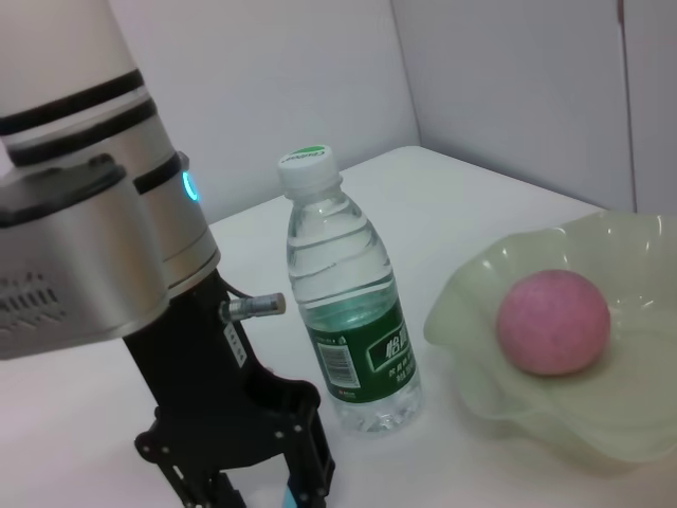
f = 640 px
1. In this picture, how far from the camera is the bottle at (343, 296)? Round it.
14 in
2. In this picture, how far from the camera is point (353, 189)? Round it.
31 in
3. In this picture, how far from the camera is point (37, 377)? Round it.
23 in
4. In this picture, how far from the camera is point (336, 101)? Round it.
33 in
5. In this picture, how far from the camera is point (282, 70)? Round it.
32 in
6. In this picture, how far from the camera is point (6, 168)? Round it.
28 in
